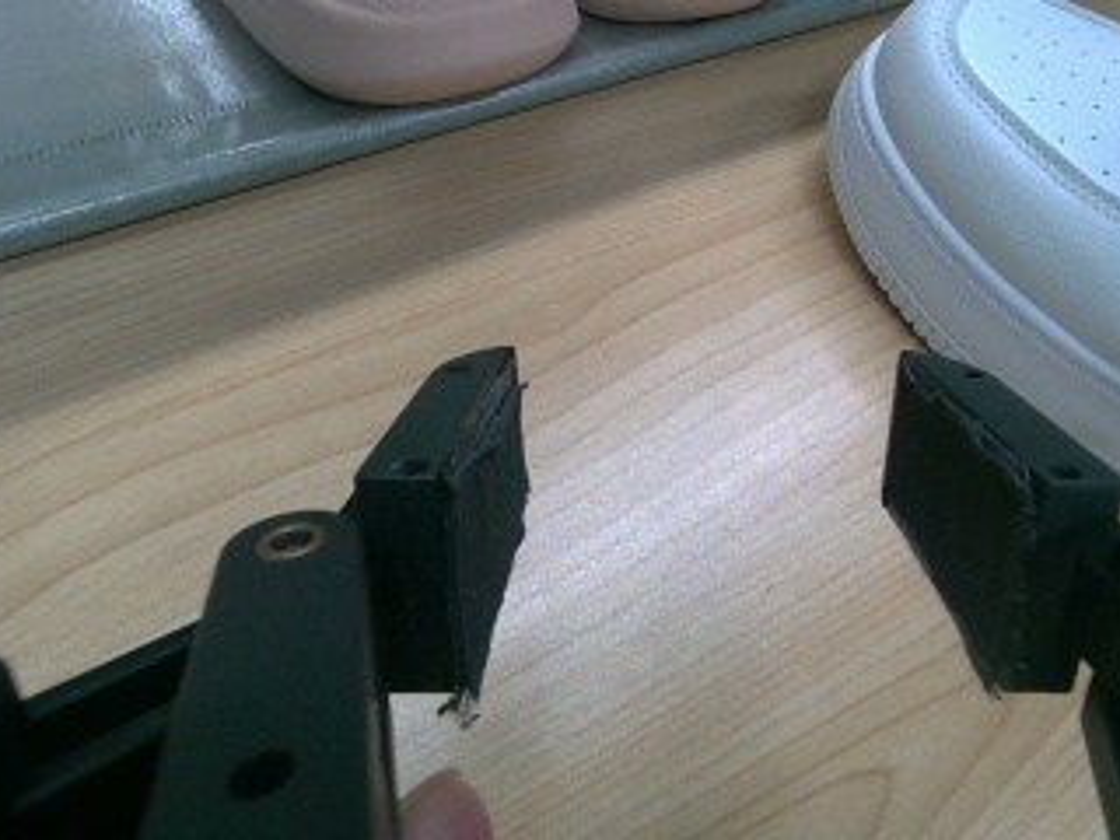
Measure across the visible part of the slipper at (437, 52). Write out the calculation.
Real span ≈ 7.9 cm
Endpoints: (267, 52), (565, 52)
Span in the image = 565 - 267 = 298 px
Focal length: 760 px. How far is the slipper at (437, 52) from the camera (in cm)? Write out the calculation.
Distance from the camera = focal length × real span / span in the image = 760 × 7.9 / 298 = 20.1 cm
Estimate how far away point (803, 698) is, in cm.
15.4
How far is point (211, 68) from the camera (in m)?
0.210
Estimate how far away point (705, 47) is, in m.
0.251
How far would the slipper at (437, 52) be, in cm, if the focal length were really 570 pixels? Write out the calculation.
Distance from the camera = focal length × real span / span in the image = 570 × 7.9 / 298 = 15.1 cm
